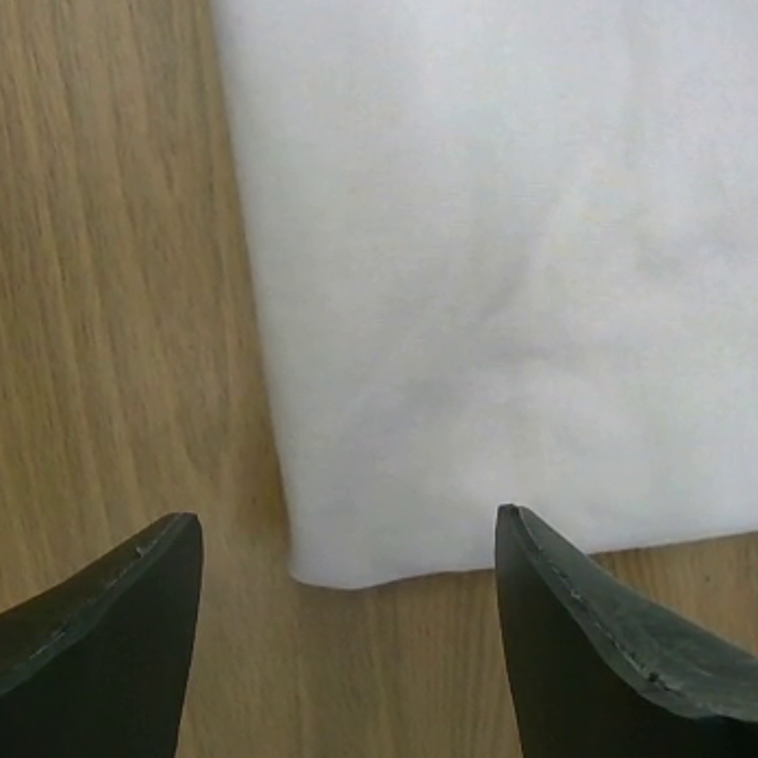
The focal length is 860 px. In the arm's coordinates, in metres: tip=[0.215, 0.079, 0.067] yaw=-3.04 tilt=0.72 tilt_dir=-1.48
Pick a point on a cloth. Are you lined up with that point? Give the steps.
Cloth: pixel (654, 205)
Spot straight below the gripper: (352, 479)
Error right in the picture ≈ 0.065 m
Error up in the picture ≈ 0.058 m
Picture right, in the arm's axes = (cos(yaw), sin(yaw)) = (cos(-3.04), sin(-3.04)) = (-0.995, -0.101)
Picture up, in the arm's axes = (-sin(yaw), cos(yaw)) = (0.101, -0.995)
Move = error right × picture right + error up × picture up = 0.065 × (-0.995, -0.101) + 0.058 × (0.101, -0.995) = (-0.059, -0.064) m
New position = tip + move = (0.215, 0.079) + (-0.059, -0.064) = (0.156, 0.015) m
Distance to move = √((-0.059)² + (-0.064)²) = 0.087 m
Lined up (within 0.02 m)? 0.087 ≥ 0.02, so no
